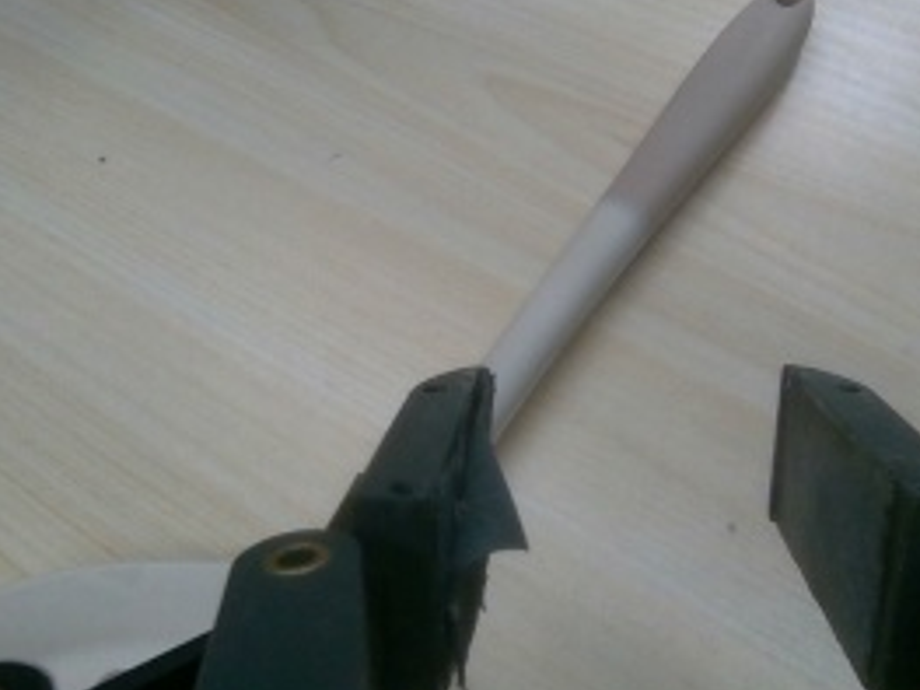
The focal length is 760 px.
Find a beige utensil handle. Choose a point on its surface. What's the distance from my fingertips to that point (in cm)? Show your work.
Where the fingertips would meet: pixel (625, 418), depth ≈ 11.2 cm
Beige utensil handle: pixel (743, 68), depth ≈ 22.3 cm
Ahead = object depth − fingertip depth = 22.3 − 11.2 = 11.1 cm
Right of the fingertips ≈ 4.4 cm
Down from the fingertips ≈ -9.6 cm
Straight-line distance = √(ahead² + right² + down²) = √(11.1² + 4.4² + (-9.6)²) = 15.3 cm
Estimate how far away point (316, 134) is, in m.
0.229
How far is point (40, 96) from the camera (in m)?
0.237
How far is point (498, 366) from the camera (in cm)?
17.9
